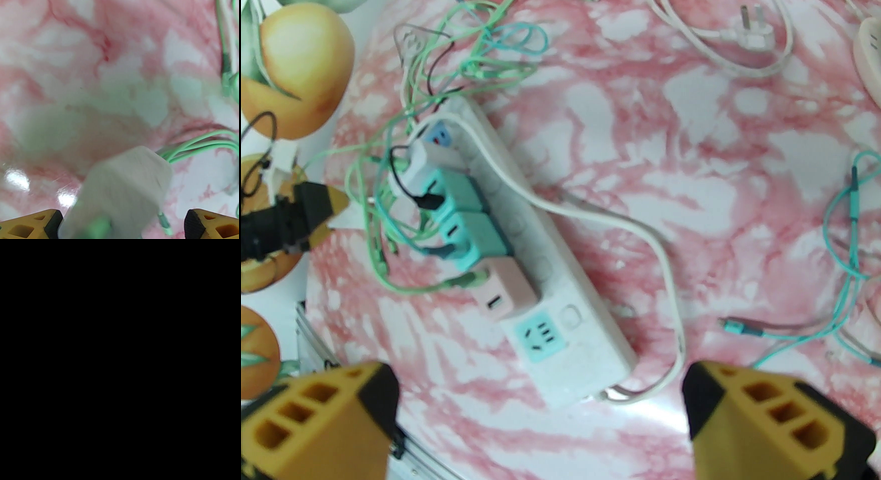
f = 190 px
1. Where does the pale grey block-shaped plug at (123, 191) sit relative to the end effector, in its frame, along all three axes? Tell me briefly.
0.5 cm to the right, 2.6 cm up and 0.7 cm back, gripper frame.
